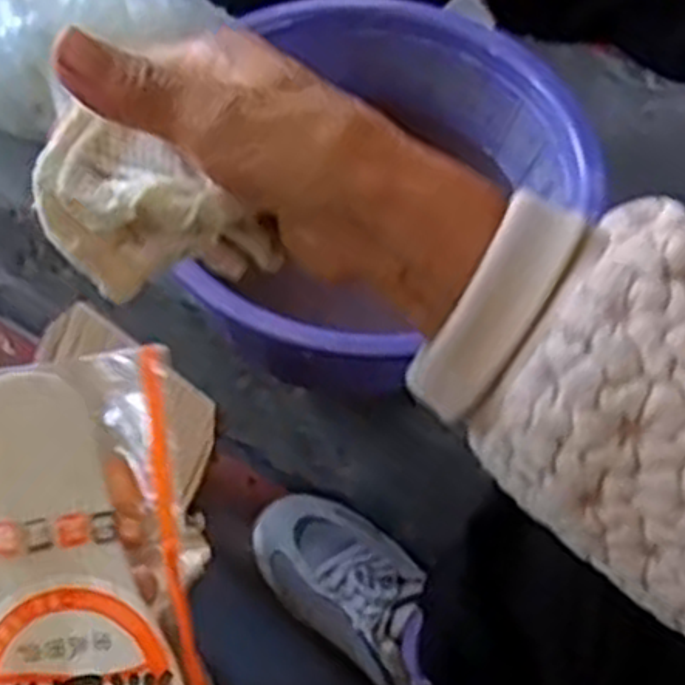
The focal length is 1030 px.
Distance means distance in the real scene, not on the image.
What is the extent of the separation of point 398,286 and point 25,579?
0.496 ft

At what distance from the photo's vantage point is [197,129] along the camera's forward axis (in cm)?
32.4

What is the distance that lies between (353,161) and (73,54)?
90 mm

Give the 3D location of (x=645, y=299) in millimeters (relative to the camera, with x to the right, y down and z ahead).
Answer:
(83, -10, 306)

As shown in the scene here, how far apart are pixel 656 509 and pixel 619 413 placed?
0.108 feet

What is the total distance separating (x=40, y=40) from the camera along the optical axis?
2.412ft

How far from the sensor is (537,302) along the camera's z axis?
12.65 inches

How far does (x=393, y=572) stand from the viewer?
747 mm

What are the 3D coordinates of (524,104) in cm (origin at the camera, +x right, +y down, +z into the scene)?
(11.8, -15.6, 74.6)

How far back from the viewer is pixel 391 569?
0.751 m

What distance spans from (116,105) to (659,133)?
25.06 inches

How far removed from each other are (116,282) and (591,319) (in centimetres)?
17.3

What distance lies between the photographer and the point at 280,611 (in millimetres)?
791

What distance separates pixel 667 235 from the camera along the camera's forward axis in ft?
1.046

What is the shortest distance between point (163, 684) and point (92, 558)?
44 millimetres

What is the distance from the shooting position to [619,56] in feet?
2.972

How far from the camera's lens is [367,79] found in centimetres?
78.0

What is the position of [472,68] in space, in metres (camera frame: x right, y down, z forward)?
(0.085, -0.184, 0.761)
